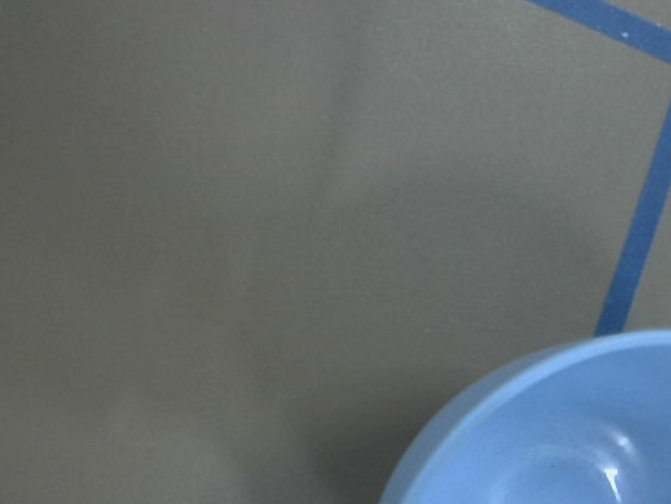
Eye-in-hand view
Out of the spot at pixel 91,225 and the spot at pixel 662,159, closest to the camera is the spot at pixel 91,225.
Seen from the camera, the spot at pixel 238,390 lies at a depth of 19.5 cm.
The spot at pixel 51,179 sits 18.1 cm from the camera.
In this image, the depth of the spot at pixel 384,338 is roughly 20.4 cm.
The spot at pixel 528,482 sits 19.5 cm from the camera.
